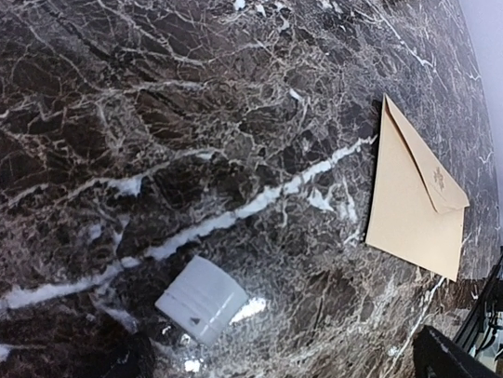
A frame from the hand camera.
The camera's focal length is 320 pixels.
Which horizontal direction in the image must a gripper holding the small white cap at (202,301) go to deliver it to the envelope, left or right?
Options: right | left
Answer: right
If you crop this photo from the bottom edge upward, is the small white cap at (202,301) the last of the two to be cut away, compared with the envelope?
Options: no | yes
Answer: no
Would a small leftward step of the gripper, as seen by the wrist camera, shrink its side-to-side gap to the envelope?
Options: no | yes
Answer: no
